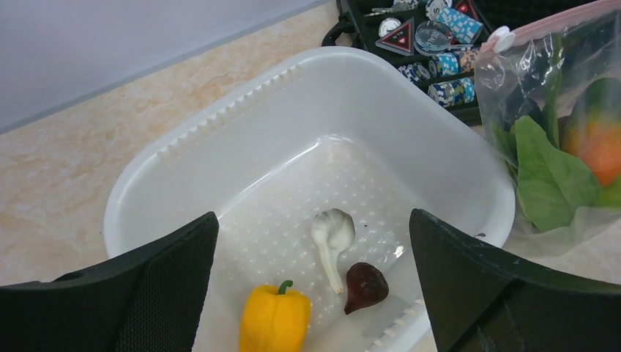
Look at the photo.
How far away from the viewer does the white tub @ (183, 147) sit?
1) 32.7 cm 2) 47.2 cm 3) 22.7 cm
1
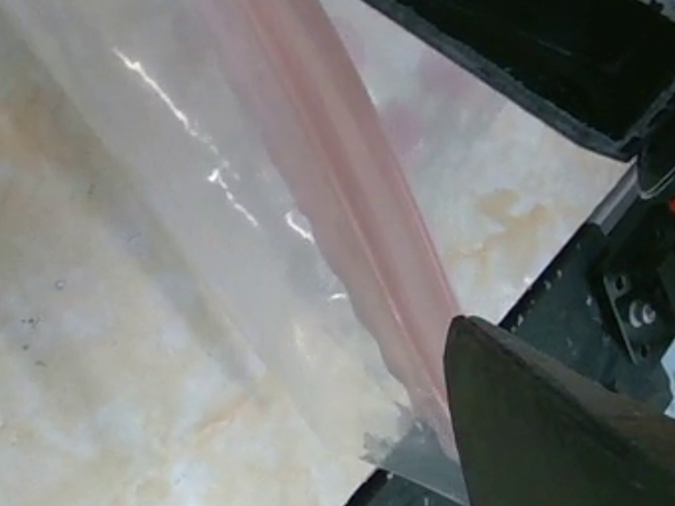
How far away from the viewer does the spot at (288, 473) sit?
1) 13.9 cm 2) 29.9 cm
2
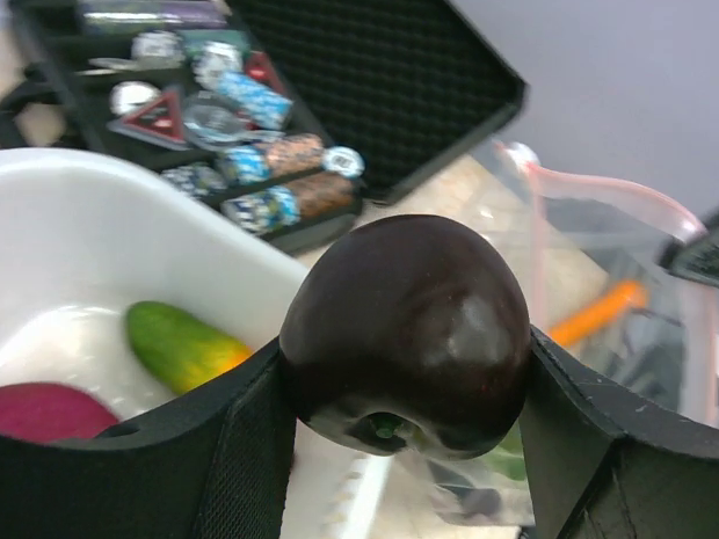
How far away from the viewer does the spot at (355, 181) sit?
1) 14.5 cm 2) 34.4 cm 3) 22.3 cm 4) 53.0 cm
4
